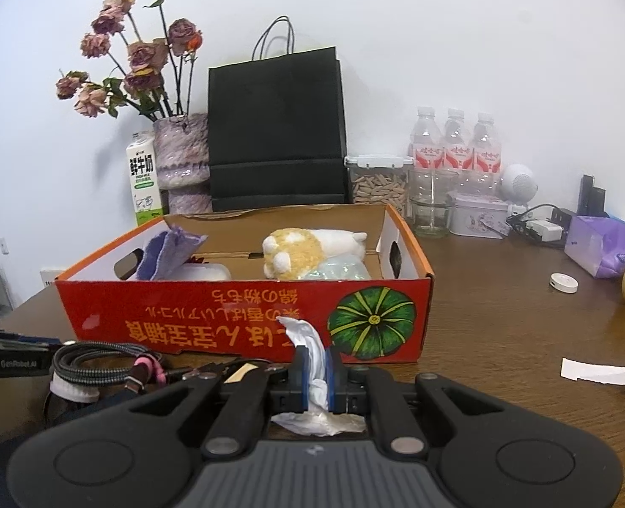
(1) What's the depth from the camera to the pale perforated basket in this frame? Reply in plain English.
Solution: This image doesn't seem to have a pale perforated basket in it.
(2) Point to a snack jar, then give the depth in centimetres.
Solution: (377, 181), 53.1 cm
